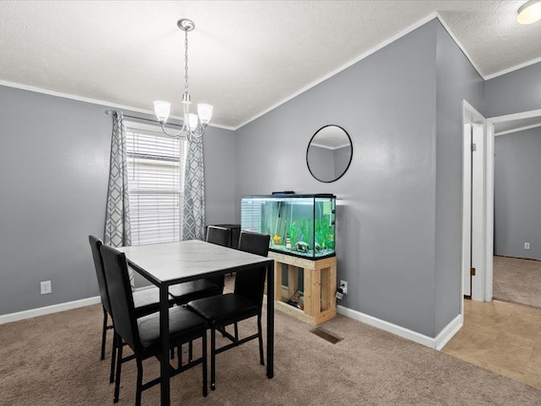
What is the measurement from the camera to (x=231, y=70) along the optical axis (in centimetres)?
274

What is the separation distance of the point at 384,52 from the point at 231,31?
4.29 ft

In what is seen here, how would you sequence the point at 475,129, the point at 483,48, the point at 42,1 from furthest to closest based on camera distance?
the point at 475,129
the point at 483,48
the point at 42,1

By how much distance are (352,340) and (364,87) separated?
2239 mm

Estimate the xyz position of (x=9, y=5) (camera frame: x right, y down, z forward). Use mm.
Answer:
(-1705, -1294, 1871)

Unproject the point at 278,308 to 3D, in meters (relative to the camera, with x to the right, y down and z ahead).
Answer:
(0.09, 1.14, 2.95)

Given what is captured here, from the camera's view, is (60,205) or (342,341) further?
(60,205)

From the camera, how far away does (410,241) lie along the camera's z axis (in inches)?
85.7

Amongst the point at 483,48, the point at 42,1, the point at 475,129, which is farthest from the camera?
the point at 475,129

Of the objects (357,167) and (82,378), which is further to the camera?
(357,167)

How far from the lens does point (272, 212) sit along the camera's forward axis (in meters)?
3.19

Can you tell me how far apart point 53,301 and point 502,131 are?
292 inches

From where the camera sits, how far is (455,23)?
2038 millimetres

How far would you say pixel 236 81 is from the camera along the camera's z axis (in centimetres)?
297

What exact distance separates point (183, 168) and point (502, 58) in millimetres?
3918

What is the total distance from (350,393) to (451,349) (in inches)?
39.9

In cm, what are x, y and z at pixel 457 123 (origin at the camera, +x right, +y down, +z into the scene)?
(166, -71, 233)

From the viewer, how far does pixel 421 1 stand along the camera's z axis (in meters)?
1.82

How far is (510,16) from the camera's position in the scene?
6.29 ft

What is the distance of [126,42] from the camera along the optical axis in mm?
2252

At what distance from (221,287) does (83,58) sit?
7.73ft

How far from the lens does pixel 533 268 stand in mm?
4177
